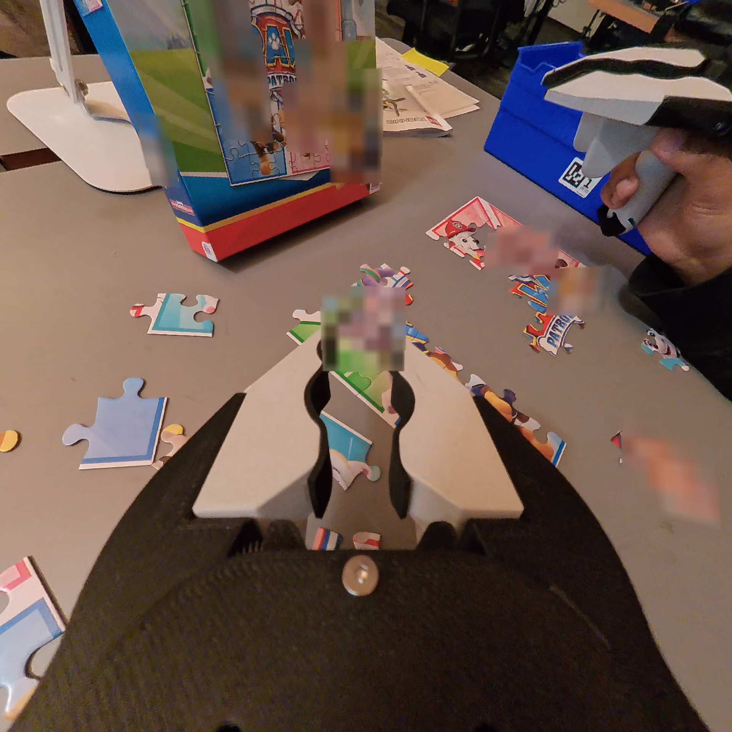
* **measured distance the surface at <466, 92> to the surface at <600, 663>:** 29 inches
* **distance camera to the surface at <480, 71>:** 112 inches
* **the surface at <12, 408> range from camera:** 6 inches
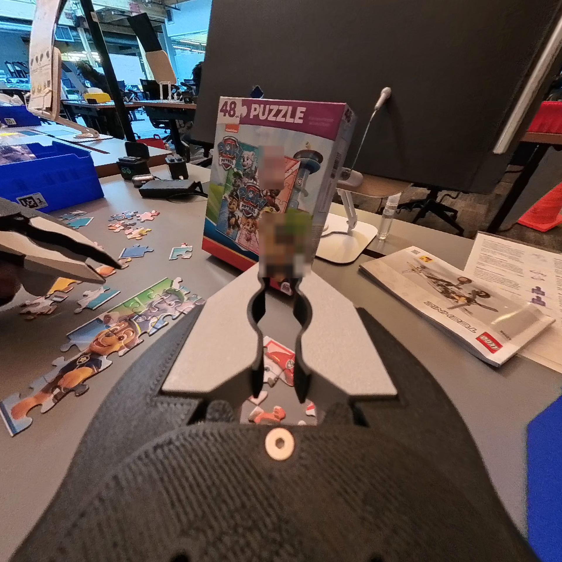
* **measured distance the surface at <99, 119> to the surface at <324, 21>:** 190 inches
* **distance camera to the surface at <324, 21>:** 11 inches
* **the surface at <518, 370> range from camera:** 9 inches
